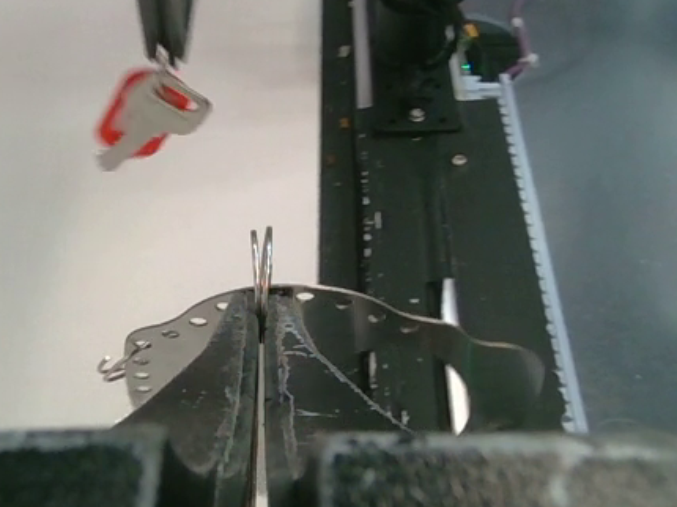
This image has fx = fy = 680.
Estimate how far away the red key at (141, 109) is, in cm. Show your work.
Physical size ~ 2.5 cm
Edges: (123, 78), (162, 146)
Apparent size = sqrt((162 - 123)**2 + (146 - 78)**2) = 78 px
Depth = focal length * physical size / apparent size = 680 * 2.5 / 78 = 21.8 cm
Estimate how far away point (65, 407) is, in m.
0.440
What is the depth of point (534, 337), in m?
0.441
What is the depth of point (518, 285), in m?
0.464
